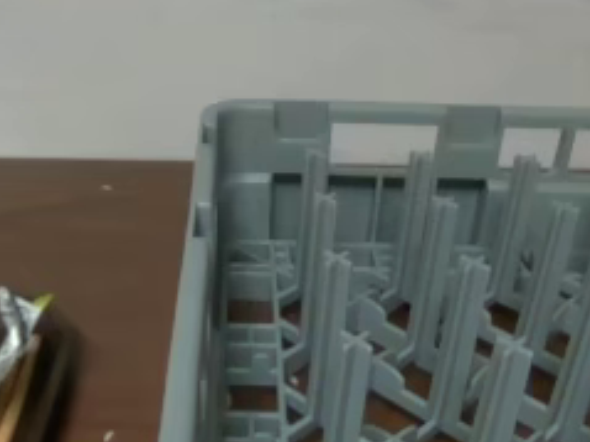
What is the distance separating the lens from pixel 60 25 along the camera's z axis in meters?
0.560

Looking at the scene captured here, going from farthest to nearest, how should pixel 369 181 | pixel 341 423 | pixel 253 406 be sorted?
pixel 369 181
pixel 253 406
pixel 341 423

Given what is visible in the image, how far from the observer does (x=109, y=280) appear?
17.90 inches

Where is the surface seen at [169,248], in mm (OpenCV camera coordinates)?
(-79, 17, 495)

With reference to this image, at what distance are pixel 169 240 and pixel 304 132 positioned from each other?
0.116m

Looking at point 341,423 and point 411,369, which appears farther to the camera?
point 411,369

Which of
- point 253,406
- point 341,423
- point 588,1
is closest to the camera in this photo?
point 341,423

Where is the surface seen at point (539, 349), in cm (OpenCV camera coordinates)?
(11.7, 6.3, 39.8)

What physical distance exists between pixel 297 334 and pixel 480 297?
0.099m

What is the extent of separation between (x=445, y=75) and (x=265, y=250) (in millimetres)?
223

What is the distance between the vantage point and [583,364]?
34.0cm

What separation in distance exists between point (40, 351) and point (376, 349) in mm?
166

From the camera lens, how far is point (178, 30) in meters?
0.570

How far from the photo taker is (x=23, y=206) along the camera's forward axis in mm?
530

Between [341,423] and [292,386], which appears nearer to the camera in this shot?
[341,423]

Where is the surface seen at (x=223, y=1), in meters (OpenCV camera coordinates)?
(-0.051, -0.152, 0.563)

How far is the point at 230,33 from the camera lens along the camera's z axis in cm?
57.4

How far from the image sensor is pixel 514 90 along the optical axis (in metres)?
0.609

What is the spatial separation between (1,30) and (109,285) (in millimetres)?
226

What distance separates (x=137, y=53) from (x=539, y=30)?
28.4 cm

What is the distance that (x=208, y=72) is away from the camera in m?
0.584

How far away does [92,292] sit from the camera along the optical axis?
44.3cm
